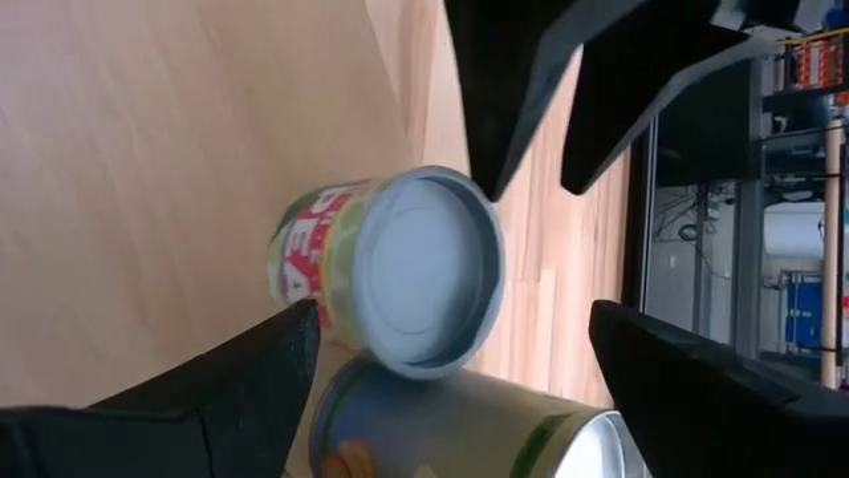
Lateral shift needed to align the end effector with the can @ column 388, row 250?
0.8 in left
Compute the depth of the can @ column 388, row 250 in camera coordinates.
About 4.8 in
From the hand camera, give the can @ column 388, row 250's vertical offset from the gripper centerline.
0.4 in up
